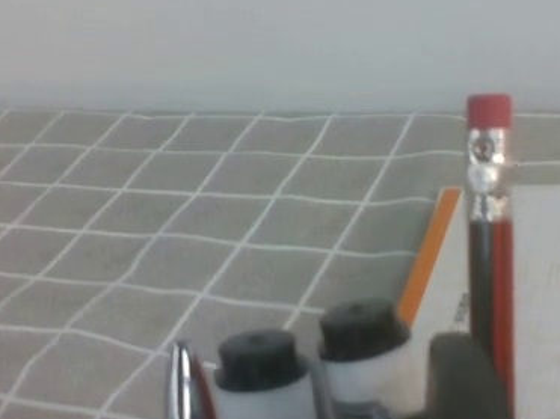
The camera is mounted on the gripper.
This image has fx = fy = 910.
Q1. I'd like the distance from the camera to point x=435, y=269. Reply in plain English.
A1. The z-distance from the camera to point x=435, y=269 is 35.6 cm.

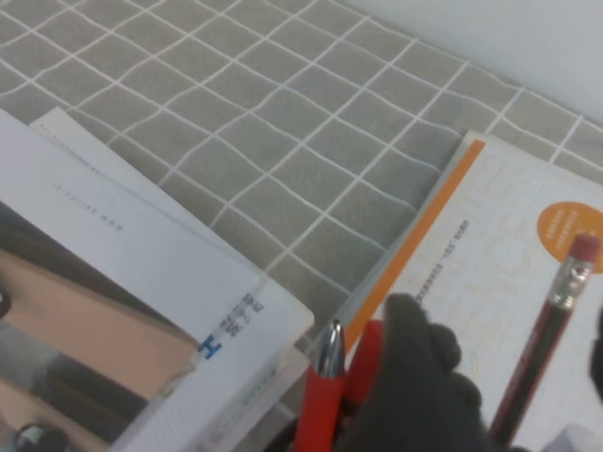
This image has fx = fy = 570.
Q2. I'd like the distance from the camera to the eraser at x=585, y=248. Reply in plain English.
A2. The z-distance from the camera to the eraser at x=585, y=248 is 14.9 cm.

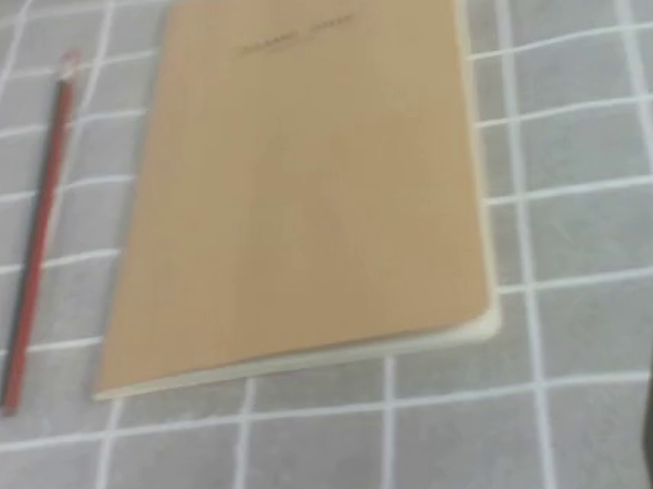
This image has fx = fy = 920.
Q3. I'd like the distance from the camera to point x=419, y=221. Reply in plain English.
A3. The z-distance from the camera to point x=419, y=221 is 32.3 cm.

